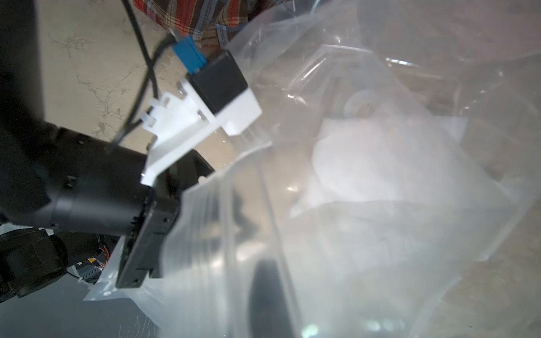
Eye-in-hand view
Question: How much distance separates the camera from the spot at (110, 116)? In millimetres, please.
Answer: Roughly 369mm.

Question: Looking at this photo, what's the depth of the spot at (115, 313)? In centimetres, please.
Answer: 39.9cm or so.

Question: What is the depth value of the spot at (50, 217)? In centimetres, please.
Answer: It's roughly 11.3cm from the lens.

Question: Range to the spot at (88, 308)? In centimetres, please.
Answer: Looks like 41.0cm.

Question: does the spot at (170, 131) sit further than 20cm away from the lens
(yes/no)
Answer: No.

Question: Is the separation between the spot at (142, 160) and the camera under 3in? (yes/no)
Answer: No.

